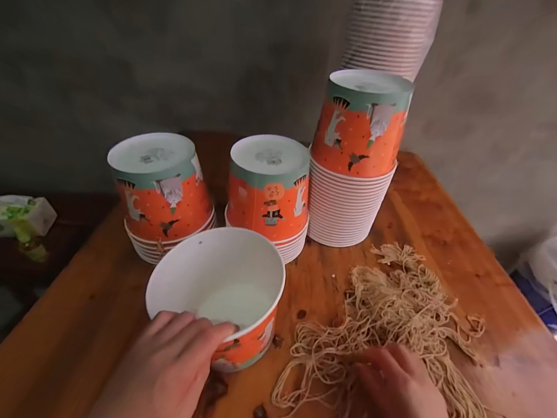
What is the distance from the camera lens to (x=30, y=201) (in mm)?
723

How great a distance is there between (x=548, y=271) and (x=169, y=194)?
1.377 metres

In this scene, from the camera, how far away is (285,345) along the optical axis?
388 millimetres

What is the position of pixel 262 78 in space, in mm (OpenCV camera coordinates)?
(-49, -412, 797)

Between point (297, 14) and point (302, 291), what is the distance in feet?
2.346

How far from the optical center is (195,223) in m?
0.456

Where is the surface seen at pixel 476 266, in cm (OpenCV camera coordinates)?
(40.1, 11.7, 51.3)

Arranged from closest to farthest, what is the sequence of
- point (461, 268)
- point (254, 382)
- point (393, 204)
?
point (254, 382)
point (461, 268)
point (393, 204)

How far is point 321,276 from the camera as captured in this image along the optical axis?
1.588 feet

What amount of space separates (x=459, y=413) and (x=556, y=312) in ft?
3.393

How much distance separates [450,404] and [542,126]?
0.935 meters

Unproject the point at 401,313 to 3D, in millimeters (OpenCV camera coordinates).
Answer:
(192, 163, 393)

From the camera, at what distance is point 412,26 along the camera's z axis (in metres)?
0.444

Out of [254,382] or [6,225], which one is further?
[6,225]

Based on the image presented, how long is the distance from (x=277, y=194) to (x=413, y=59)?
37.8cm

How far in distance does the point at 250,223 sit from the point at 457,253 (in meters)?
0.450

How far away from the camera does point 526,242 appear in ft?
3.415

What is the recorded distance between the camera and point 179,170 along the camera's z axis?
392mm

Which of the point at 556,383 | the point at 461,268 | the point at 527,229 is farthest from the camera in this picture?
the point at 527,229

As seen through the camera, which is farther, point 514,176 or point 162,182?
point 514,176

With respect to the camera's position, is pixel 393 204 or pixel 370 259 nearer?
pixel 370 259

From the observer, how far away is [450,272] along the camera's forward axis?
1.642 ft

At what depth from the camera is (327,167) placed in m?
0.440
